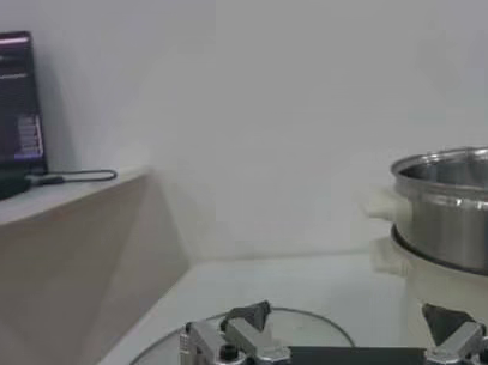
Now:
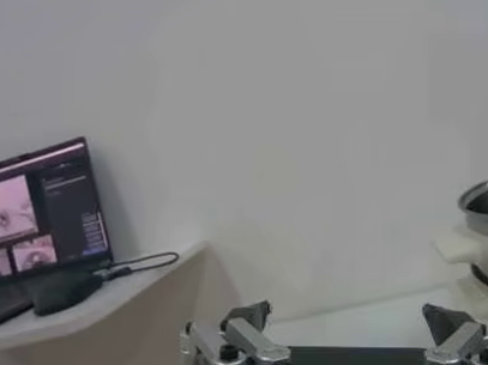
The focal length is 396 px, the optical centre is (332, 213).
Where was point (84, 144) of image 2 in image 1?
[29, 39]
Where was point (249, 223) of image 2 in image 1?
[198, 157]
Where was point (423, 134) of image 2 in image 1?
[384, 101]
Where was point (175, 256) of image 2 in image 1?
[113, 174]
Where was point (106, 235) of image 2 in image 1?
[42, 141]
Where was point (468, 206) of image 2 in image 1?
[400, 171]
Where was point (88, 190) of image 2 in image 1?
[27, 91]
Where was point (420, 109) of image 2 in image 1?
[386, 75]
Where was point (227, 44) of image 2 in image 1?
out of view
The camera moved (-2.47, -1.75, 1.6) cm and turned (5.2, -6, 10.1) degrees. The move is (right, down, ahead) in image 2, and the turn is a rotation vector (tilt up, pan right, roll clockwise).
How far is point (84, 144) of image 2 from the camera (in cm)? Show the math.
In image 1: (29, 39)
Lens distortion: small
Without the rotation = (29, 39) rotated by (-5.2, 6, -10.1) degrees = (77, 137)
Shift in x = 77 - 84 = -7 px, too small to triangulate
Depth by eye ~ 78.1 cm
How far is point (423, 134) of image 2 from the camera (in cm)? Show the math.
In image 1: (384, 101)
Lens distortion: small
Without the rotation = (384, 101) rotated by (-5.2, 6, -10.1) degrees = (408, 126)
Shift in x = 408 - 423 = -15 px
Pixels from centre = 408 - 332 = 76 px
Depth = (focal length * move right - pixels from centre * move ahead) / shift = (396 * (-2.47) - 76 * 1.6) / (-15) = (-978.12 - 121.6) / (-15) = -1099.72 / (-15) = 73.3 cm
